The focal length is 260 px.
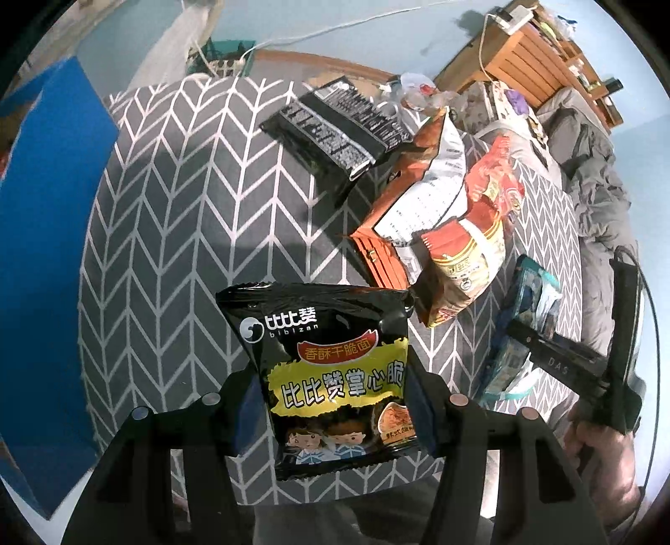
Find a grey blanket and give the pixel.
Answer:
[594, 160]

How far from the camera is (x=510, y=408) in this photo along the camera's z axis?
0.234 metres

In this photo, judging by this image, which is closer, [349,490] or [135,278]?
[135,278]

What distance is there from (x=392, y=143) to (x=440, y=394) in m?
0.157

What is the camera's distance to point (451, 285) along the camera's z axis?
0.150 meters

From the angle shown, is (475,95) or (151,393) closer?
(151,393)

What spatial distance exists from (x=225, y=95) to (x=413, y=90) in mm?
981

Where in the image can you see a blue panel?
(37, 251)

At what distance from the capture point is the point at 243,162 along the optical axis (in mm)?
173

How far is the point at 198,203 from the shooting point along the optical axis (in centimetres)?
16.2

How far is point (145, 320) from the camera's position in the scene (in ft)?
0.479

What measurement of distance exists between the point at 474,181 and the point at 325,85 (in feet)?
0.474

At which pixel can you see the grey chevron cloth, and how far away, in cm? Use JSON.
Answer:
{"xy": [176, 217], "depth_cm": 15.7}

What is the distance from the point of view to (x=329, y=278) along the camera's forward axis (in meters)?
0.185

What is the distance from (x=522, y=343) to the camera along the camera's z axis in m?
0.190

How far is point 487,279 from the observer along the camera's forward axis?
0.144 m

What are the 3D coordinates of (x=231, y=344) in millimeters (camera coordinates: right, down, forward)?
(-70, 43, 163)

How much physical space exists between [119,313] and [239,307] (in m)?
0.128

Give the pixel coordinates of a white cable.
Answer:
(292, 40)

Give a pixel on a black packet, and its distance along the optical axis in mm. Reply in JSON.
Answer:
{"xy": [335, 125], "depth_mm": 162}

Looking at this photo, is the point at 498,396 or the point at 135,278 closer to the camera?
the point at 135,278

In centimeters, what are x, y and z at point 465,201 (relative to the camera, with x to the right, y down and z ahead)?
(9.2, -5.6, 15.5)

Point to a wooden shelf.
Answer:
[531,46]
